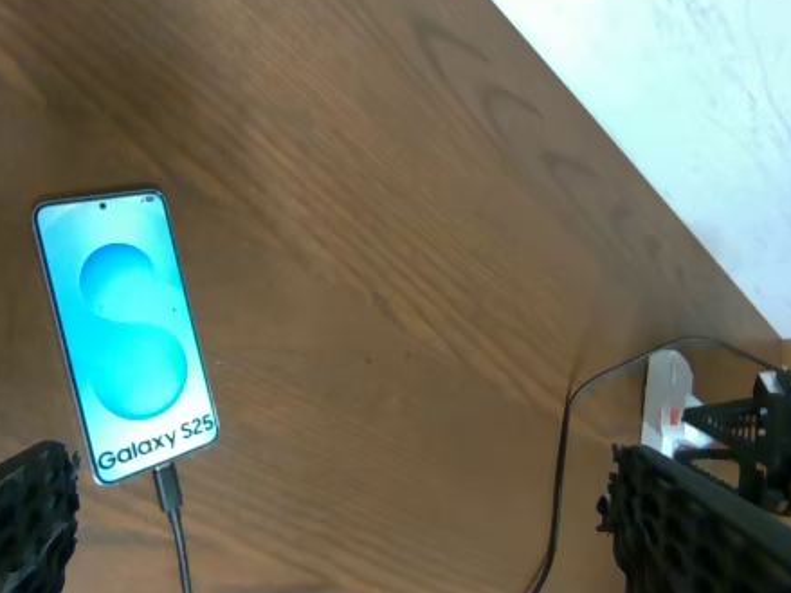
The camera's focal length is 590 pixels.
Input: I'm curious how long the phone is.
Output: ~14.4 centimetres.
Input: Give me the width of the phone, please.
Output: ~6.7 centimetres.
